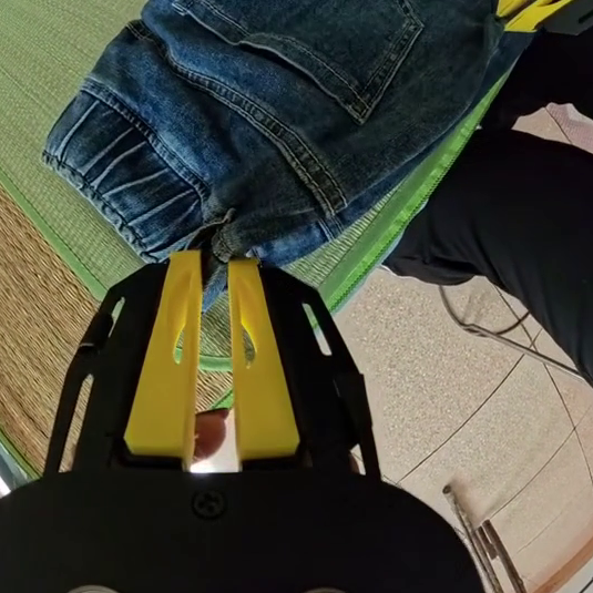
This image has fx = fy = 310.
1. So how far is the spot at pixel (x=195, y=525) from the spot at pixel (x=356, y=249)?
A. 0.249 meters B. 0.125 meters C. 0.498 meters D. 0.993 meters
A
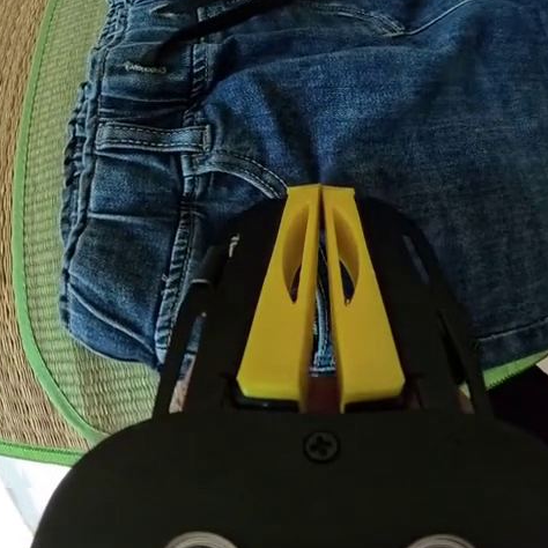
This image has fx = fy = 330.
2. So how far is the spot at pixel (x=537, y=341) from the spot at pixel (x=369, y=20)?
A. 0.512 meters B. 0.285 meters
B
